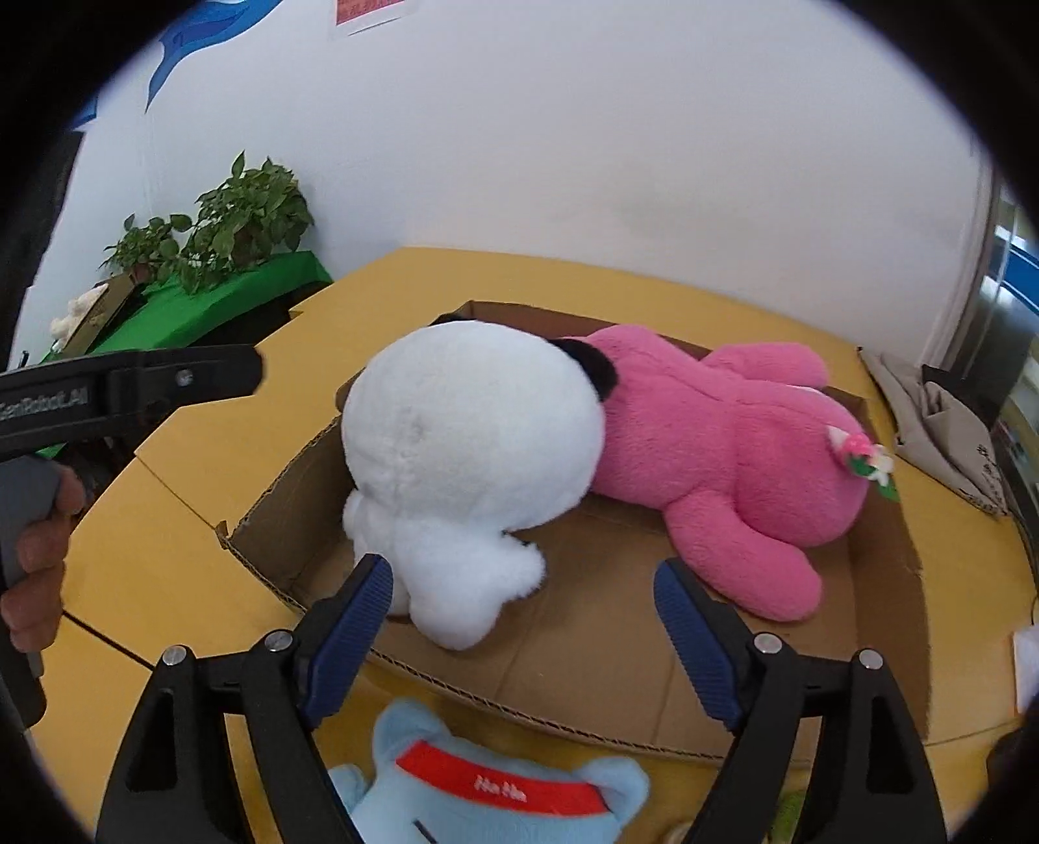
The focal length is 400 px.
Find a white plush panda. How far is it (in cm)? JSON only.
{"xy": [464, 468], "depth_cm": 19.2}
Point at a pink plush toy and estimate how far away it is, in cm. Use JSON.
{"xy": [728, 455], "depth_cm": 25.6}
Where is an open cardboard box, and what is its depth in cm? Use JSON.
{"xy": [584, 662], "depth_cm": 22.1}
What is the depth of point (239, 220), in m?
0.706
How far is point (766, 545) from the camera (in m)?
0.237
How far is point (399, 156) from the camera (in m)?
0.720
